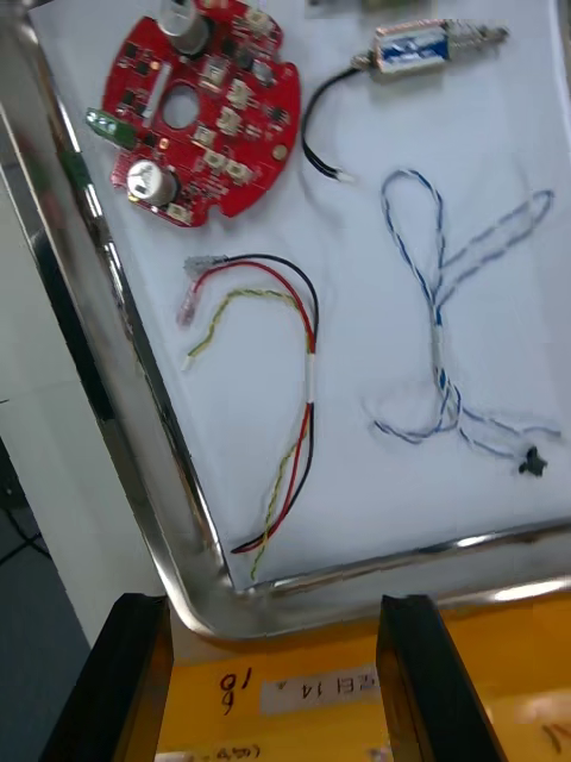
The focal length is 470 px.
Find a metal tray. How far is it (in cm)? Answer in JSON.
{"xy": [137, 419], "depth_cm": 22.5}
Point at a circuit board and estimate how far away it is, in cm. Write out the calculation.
Location: (249, 114)
Edges: (151, 210), (251, 8)
Apparent span = √((251 - 151)² + (210 - 8)²) = 225 px
True span ≈ 8.8 cm
Depth = focal length · true span / apparent span = 470 · 8.8 / 225 = 18.4 cm
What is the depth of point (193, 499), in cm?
24.9
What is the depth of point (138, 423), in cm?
22.6
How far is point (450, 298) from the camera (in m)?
0.22
